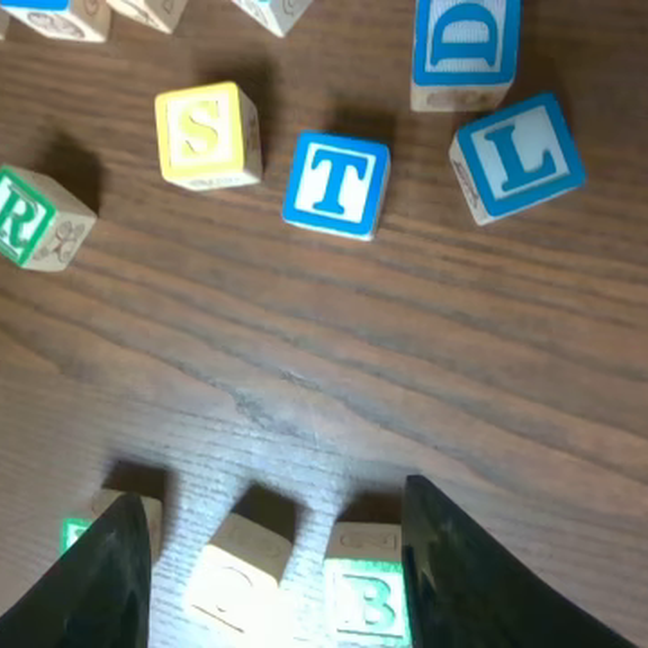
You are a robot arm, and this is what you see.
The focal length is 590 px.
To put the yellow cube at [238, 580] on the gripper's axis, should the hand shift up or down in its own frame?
Down.
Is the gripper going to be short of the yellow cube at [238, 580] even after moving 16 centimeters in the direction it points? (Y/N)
N.
